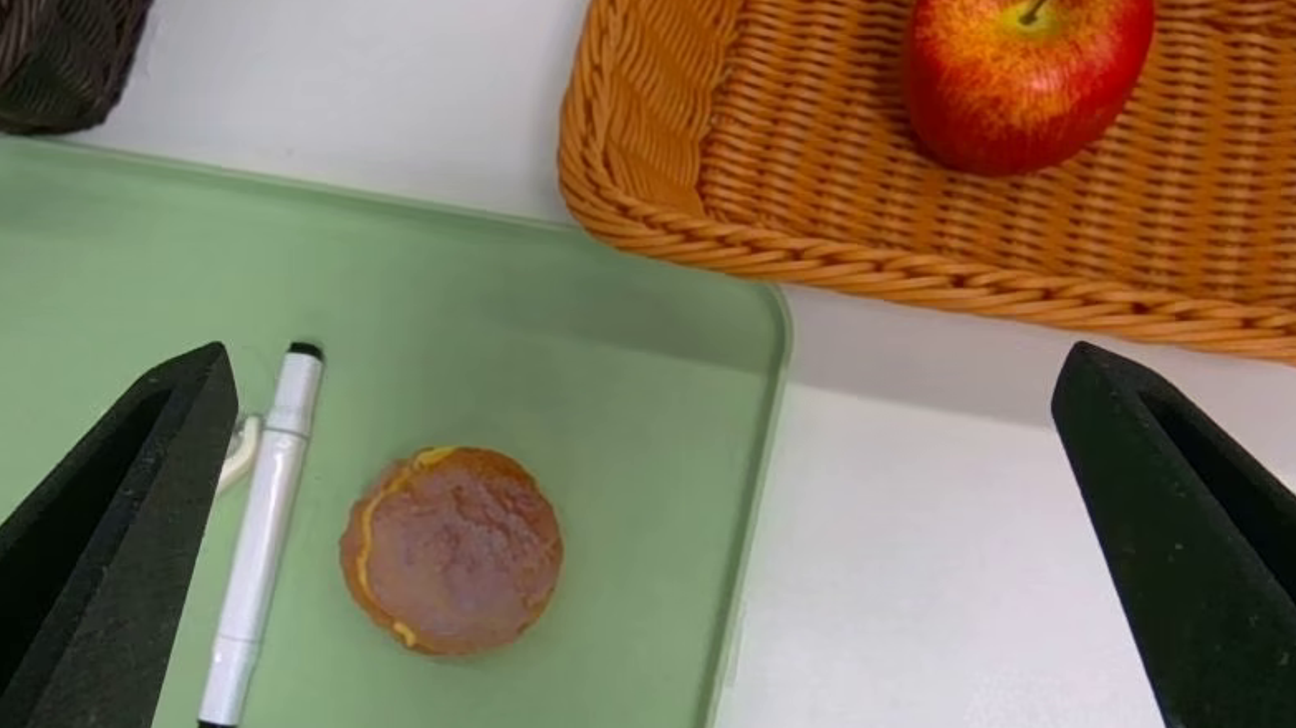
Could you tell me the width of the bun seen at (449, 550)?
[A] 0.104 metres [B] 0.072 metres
B
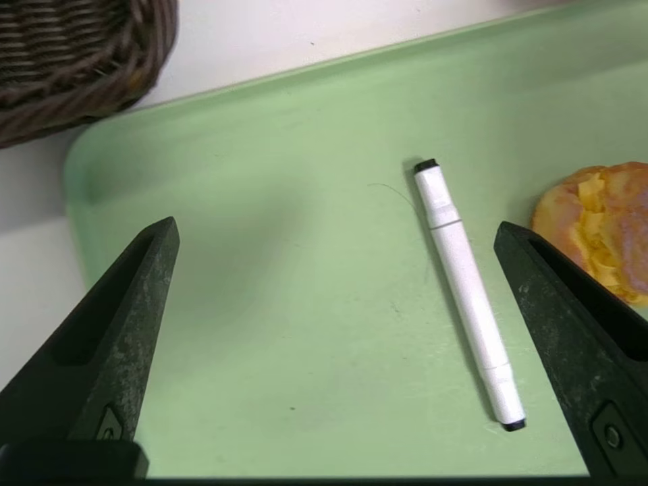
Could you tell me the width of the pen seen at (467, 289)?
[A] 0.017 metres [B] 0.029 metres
A
